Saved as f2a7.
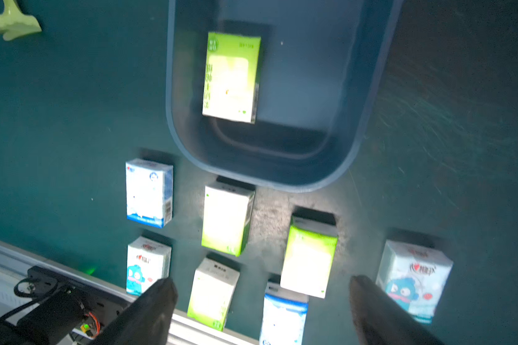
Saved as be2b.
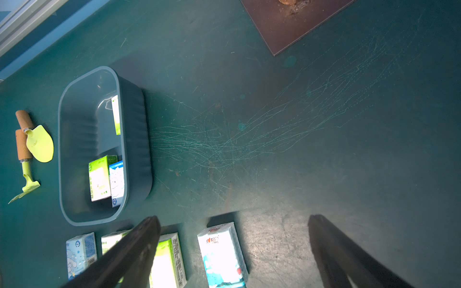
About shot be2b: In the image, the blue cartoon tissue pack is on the left.
